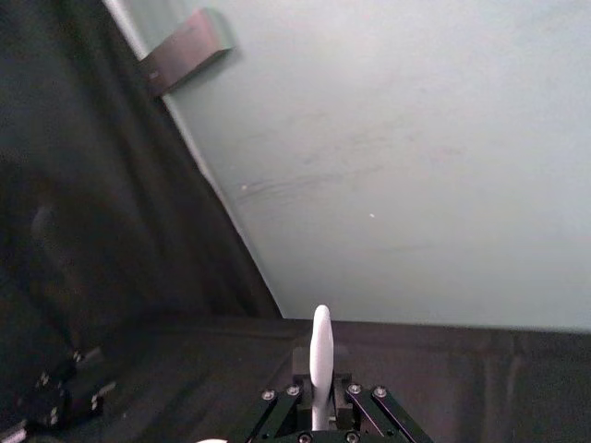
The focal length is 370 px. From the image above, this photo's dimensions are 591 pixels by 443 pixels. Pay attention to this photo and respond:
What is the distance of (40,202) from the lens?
829mm

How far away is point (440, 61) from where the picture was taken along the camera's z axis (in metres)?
0.59

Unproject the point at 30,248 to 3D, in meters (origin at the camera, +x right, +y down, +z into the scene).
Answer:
(-0.599, 0.060, 0.818)

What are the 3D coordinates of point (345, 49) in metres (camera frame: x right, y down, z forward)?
(0.093, -0.318, 0.664)

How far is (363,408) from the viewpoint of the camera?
124 mm

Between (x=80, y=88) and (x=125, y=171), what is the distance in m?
0.21

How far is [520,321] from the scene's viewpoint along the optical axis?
2.403 ft

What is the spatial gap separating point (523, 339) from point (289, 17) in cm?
65.2

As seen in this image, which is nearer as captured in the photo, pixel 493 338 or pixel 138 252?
pixel 493 338

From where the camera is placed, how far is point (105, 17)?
0.87 meters

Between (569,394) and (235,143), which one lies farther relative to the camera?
(235,143)

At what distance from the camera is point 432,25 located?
57.6 cm

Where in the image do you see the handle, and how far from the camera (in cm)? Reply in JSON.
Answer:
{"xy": [321, 356], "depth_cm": 14.2}

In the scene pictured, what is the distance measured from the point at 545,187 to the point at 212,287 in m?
0.83

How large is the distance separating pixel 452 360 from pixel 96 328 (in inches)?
33.57

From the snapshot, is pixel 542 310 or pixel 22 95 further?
pixel 22 95

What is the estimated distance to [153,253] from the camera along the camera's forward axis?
38.28 inches

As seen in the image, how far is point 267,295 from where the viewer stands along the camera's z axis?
3.564 feet
